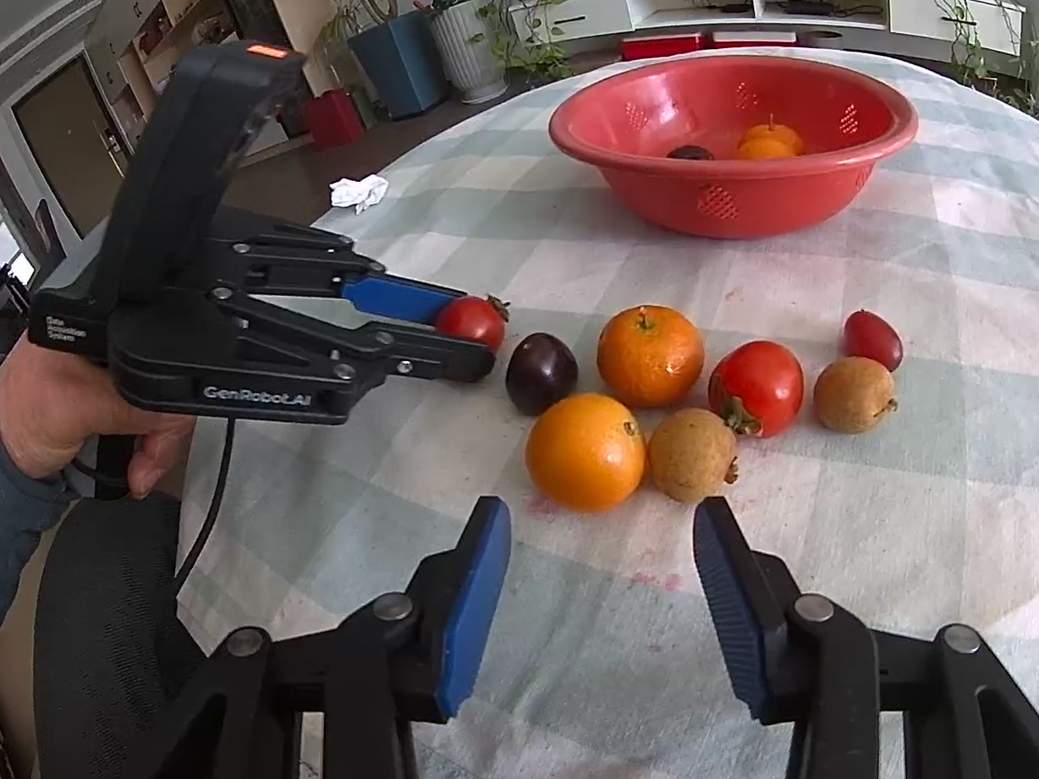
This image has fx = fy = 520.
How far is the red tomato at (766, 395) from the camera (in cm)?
16.6
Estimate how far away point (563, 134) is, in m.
0.233
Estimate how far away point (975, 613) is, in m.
0.109
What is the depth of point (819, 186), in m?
0.195
